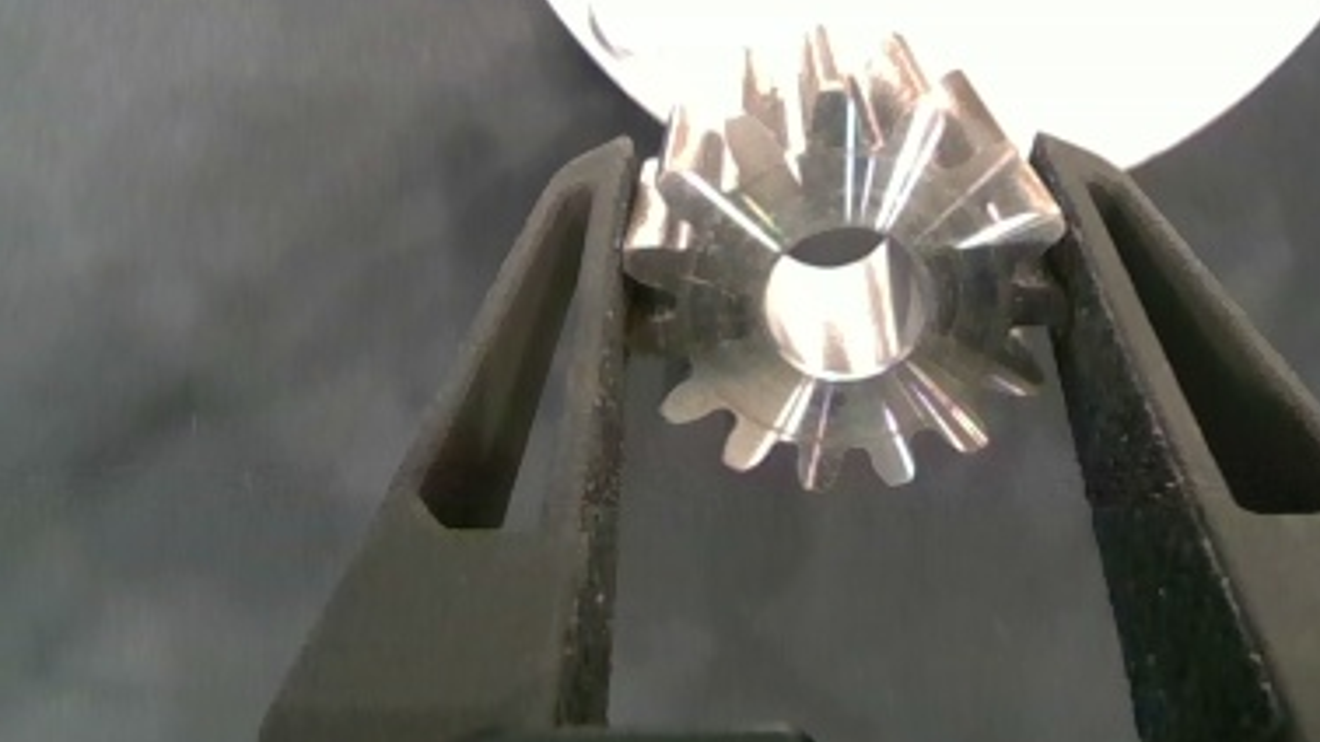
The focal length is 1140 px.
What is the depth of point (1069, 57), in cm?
17.4
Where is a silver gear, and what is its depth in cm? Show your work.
Pixel: (845, 215)
Endpoints: (804, 484), (873, 59)
Span in pixels = sqrt((873 - 804)^2 + (484 - 59)^2) = 431 px
Real span ≈ 4.2 cm
Distance = focal length * real span / span in pixels = 1140 * 4.2 / 431 = 11.1 cm
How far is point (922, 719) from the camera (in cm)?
22.8
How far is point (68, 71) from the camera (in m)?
0.187
